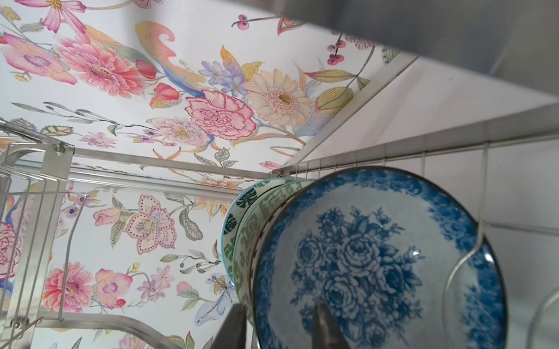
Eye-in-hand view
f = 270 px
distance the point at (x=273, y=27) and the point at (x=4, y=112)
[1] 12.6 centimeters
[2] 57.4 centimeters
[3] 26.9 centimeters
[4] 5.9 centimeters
2
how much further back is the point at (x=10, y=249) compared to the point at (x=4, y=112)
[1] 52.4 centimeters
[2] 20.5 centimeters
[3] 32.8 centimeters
2
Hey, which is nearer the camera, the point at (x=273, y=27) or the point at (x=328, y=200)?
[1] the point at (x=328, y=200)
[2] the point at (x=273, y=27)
1
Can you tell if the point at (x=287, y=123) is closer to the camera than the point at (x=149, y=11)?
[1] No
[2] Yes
1
